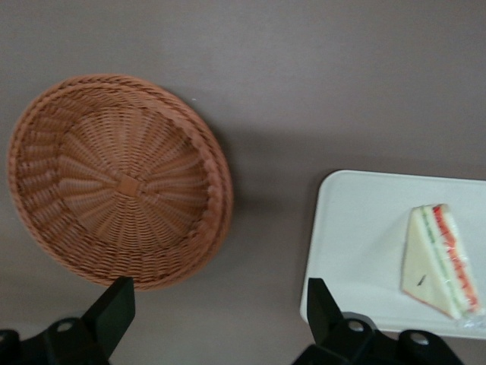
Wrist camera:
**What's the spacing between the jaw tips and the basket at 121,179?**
approximately 12.0 inches

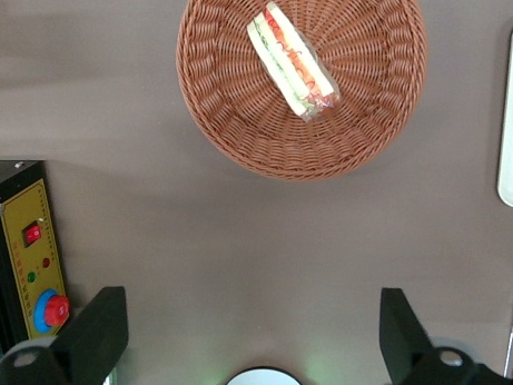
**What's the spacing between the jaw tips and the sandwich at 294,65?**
approximately 13.1 inches

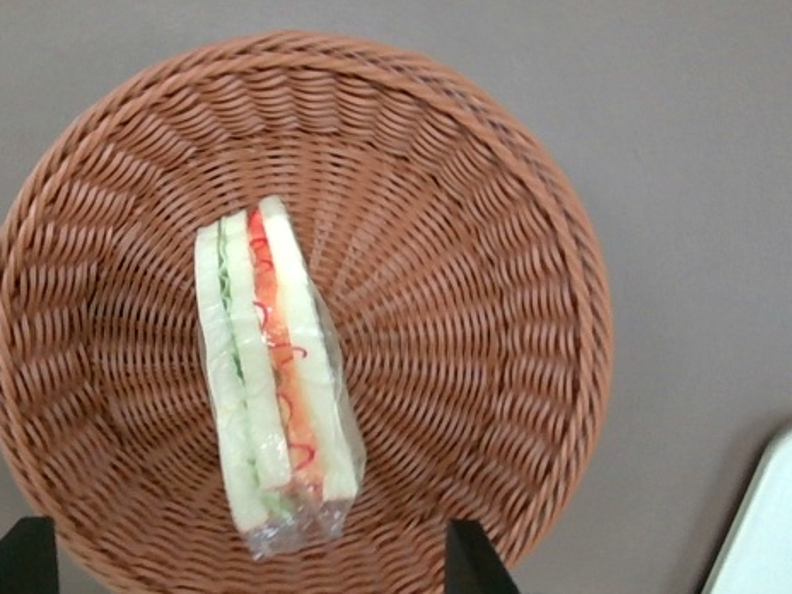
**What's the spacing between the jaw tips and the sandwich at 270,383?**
approximately 3.8 inches

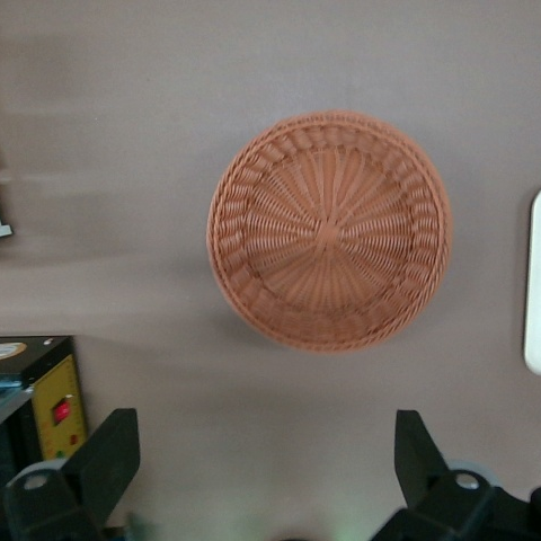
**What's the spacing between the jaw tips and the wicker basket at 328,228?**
approximately 16.6 inches

